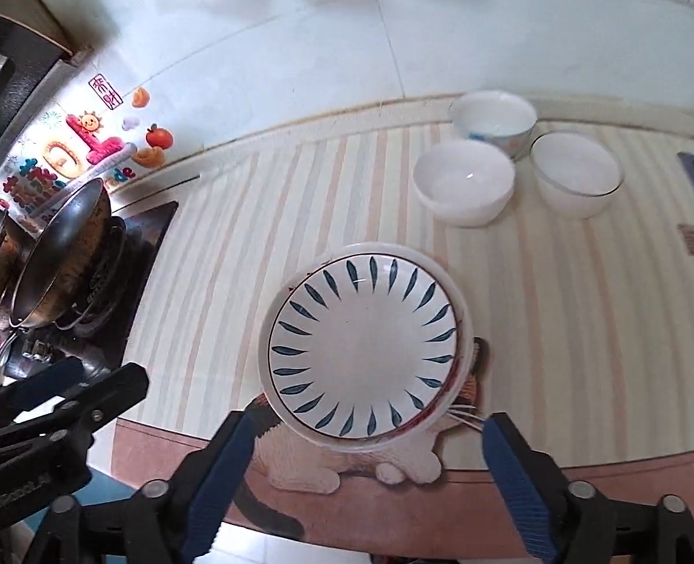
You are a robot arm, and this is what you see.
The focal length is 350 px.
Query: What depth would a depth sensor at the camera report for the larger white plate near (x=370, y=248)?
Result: roughly 36.7 cm
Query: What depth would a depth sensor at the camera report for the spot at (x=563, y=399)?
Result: roughly 27.4 cm
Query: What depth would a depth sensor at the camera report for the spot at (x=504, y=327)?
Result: roughly 32.8 cm
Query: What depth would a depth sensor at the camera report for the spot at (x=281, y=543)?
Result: roughly 94.6 cm
